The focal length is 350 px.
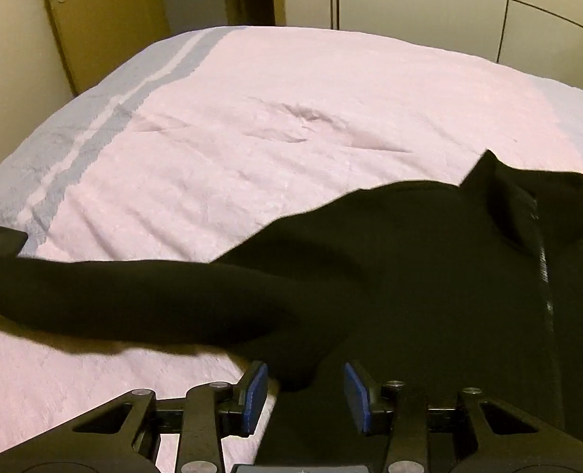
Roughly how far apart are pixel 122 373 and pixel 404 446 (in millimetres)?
279

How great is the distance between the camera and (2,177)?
0.55 meters

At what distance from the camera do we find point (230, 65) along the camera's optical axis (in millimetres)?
701

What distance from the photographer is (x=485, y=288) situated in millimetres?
303

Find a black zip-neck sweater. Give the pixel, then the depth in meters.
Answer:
[468, 287], 0.305 meters

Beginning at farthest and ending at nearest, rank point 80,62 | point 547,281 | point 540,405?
point 80,62 → point 547,281 → point 540,405

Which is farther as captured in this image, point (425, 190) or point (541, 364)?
point (425, 190)

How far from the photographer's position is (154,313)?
257 millimetres

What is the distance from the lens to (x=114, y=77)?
2.471ft

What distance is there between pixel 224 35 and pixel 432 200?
0.78m

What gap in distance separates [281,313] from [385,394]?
0.18 m

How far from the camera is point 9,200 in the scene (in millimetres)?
486

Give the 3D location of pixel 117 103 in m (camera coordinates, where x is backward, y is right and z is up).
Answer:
(-0.642, -0.360, 0.292)

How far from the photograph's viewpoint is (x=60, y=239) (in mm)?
401

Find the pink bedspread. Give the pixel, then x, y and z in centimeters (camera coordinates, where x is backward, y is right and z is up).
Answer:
(280, 122), at (-53.2, -1.8, 17.8)

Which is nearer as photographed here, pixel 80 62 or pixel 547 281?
pixel 547 281

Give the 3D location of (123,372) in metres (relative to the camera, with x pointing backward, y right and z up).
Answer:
(-0.268, -0.149, -0.115)

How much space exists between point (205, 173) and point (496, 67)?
0.78 m

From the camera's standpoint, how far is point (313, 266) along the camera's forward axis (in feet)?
1.09

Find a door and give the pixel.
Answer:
[105, 9]
